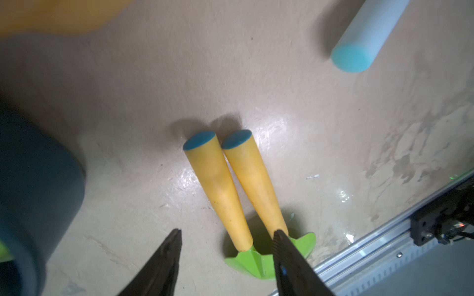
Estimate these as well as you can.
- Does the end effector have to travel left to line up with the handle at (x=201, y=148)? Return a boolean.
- true
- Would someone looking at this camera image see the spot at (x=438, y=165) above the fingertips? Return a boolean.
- true
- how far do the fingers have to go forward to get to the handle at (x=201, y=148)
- 3.7 cm
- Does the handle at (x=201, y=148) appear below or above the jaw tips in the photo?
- above
